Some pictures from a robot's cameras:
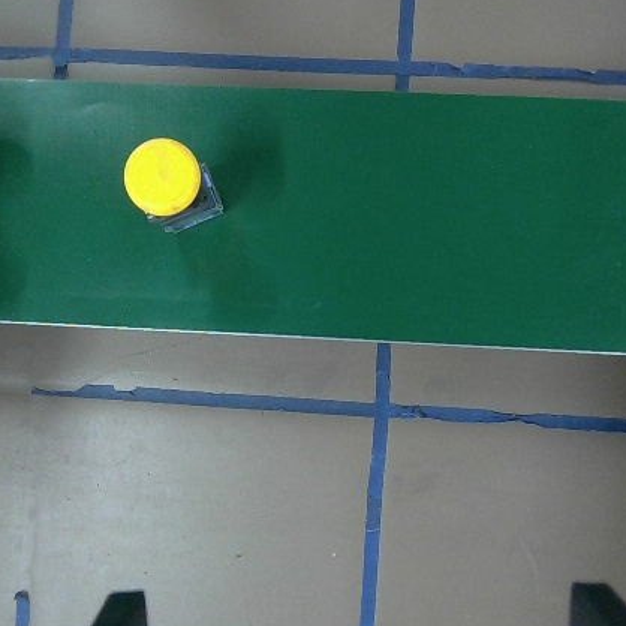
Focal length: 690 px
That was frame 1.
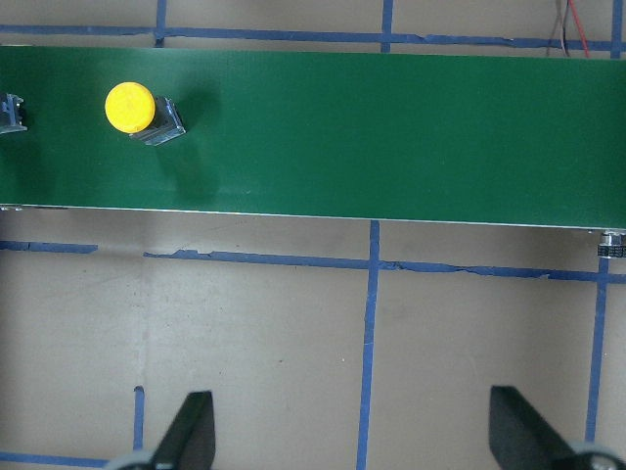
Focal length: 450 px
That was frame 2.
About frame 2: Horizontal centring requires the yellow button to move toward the right.
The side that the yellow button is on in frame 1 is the left.
